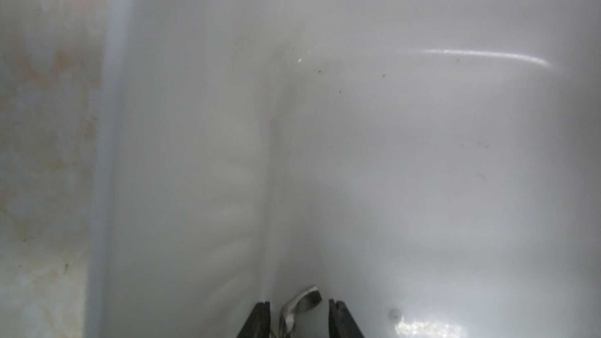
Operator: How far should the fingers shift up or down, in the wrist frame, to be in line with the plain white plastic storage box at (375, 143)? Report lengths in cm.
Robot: Offset is 5.9 centimeters up.
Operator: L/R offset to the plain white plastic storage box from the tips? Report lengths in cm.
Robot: Roughly 3.1 centimeters right.
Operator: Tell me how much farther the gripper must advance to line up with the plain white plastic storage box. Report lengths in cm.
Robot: The plain white plastic storage box is 3.3 centimeters ahead.
